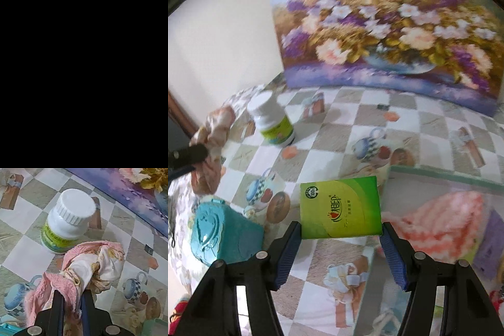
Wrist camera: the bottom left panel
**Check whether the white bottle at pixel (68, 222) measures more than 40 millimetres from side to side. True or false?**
True

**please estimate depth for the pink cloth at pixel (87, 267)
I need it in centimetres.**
About 11.8 centimetres from the camera.

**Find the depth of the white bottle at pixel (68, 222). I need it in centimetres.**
It's 23.5 centimetres away.

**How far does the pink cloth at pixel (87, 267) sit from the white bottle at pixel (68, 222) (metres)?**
approx 0.127 metres

